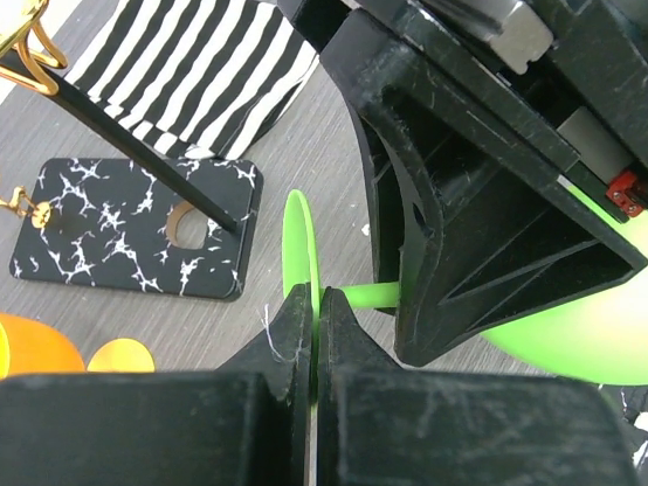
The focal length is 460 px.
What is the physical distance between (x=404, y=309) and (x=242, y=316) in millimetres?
300

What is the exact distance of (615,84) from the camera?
0.249ft

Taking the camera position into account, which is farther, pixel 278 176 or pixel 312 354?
pixel 278 176

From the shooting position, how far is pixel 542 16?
0.204ft

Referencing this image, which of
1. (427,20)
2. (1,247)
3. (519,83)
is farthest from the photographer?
(1,247)

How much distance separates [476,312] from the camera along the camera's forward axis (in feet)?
0.48

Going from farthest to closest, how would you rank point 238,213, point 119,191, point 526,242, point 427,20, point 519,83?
point 119,191
point 238,213
point 526,242
point 519,83
point 427,20

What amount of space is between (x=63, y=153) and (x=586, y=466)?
609mm

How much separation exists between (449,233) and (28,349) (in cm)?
28.9

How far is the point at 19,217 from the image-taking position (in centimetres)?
51.8

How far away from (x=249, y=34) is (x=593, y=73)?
0.50m

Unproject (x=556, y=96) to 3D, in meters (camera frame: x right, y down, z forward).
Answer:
(0.048, -0.031, 0.095)

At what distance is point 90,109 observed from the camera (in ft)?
0.80

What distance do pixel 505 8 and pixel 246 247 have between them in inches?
15.18

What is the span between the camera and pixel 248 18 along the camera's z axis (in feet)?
1.71

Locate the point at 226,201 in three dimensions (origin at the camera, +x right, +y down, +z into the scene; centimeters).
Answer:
(-9.4, -4.0, 44.0)

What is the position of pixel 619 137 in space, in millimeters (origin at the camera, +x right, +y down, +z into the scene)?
(56, -20, 87)

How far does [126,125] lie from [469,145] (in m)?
0.50

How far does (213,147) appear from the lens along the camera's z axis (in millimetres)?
458

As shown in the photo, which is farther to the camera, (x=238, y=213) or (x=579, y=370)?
(x=238, y=213)

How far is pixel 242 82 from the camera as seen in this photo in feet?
1.62

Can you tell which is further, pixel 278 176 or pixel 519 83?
pixel 278 176

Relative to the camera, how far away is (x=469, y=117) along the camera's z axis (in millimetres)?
76
